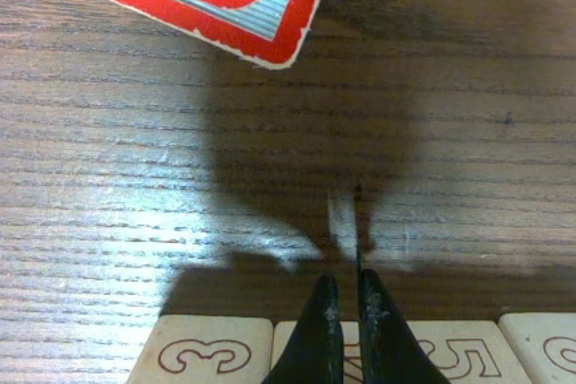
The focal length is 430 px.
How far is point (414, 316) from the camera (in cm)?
11.5
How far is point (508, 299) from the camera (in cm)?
11.6
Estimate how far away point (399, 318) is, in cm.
7.2
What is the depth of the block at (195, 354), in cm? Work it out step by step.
True size ≈ 3.0 cm
Edge pixels: (140, 354), (269, 354)
Apparent size = 269 − 140 = 129 px
Depth = focal length × true size / apparent size = 430 × 3.0 / 129 = 10.0 cm
